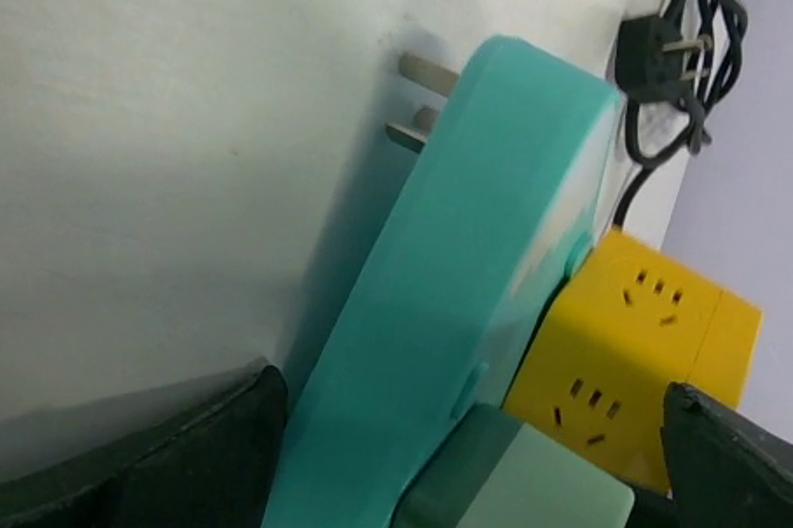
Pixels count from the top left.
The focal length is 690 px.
1. Of two statements, 'the yellow socket cube at <641, 352> is left of the centre' and 'the yellow socket cube at <641, 352> is right of the centre', which is true, the second or the first?
the second
2. When the gripper slides sideways to push the yellow socket cube at <641, 352>, which side of the gripper leads, left or right, from the camera's view?
right
